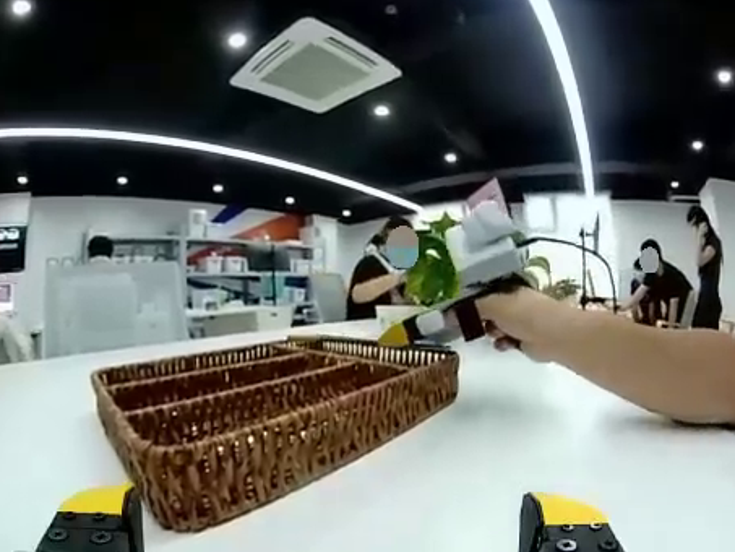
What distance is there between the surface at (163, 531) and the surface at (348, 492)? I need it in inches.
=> approximately 4.5 inches
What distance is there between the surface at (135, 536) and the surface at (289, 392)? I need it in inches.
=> approximately 9.4 inches
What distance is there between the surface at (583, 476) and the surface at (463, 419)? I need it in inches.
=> approximately 6.0 inches
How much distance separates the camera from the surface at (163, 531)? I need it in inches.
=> approximately 4.7 inches
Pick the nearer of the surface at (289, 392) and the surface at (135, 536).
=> the surface at (135, 536)
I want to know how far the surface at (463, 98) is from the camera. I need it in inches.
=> approximately 109.4 inches
